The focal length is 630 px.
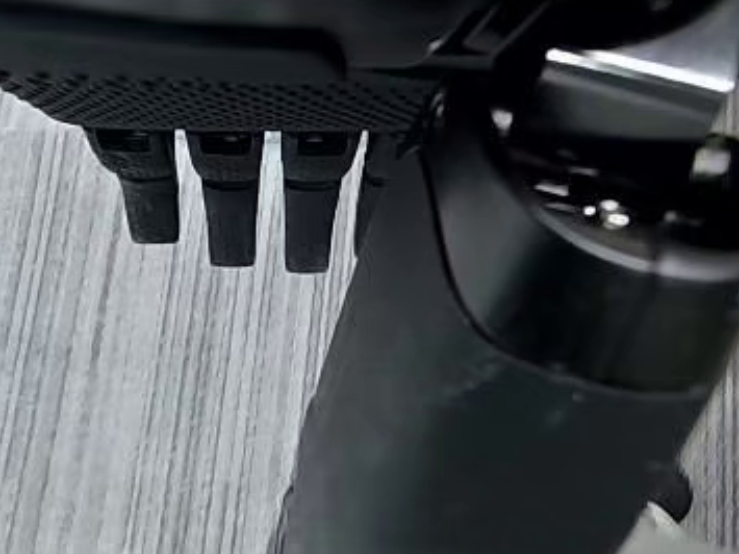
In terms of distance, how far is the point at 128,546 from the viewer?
0.562m

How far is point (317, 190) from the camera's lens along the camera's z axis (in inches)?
6.02

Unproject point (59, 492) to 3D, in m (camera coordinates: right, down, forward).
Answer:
(-0.288, 0.200, 0.573)

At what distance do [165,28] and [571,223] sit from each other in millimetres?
40

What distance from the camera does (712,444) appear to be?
54.2cm

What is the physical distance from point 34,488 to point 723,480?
1.911ft

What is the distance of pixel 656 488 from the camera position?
0.067 meters

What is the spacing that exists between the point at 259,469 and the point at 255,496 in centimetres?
2.3

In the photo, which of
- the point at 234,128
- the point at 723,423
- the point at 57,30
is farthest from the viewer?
the point at 723,423

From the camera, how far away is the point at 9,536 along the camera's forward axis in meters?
0.570

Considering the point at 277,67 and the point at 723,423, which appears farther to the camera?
the point at 723,423

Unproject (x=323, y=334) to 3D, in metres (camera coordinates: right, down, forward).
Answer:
(-0.042, 0.051, 0.580)

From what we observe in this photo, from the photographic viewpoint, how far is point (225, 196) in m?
0.162

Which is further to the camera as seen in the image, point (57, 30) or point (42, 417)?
point (42, 417)

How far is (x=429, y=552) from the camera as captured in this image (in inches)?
2.89

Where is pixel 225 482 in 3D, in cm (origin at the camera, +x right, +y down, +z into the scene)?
(-12.8, 18.1, 56.6)

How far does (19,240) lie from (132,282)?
0.133 m

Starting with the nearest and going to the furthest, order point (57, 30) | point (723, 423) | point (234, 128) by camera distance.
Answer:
point (57, 30)
point (234, 128)
point (723, 423)

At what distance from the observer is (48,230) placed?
2.006ft

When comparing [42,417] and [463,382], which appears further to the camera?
[42,417]

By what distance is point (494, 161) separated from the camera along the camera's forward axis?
2.24 inches

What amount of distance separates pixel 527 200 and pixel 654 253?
11mm

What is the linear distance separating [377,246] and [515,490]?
27mm
